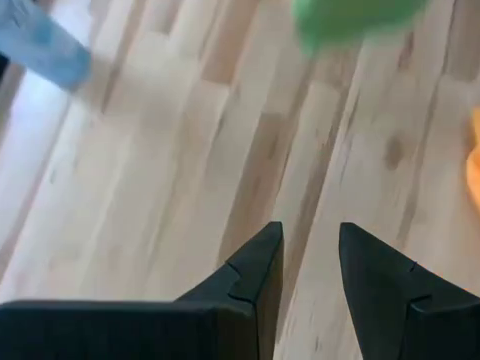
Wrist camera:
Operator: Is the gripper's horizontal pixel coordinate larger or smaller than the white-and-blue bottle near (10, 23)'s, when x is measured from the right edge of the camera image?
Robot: smaller
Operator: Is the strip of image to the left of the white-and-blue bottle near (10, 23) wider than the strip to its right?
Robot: no
